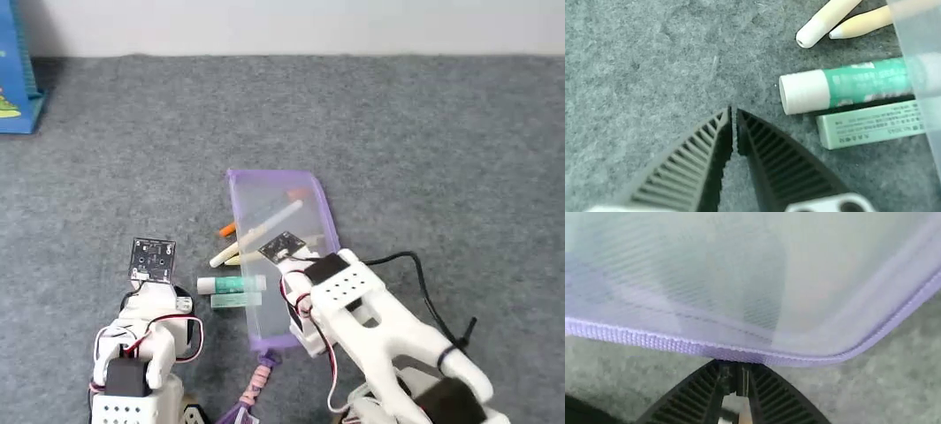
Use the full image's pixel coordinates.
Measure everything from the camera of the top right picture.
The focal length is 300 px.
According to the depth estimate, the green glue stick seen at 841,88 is 5.4 inches from the camera.
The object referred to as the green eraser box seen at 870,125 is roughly 1.9 inches long.
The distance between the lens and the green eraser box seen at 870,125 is 5.3 inches.
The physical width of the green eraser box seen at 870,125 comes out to 0.6 inches.
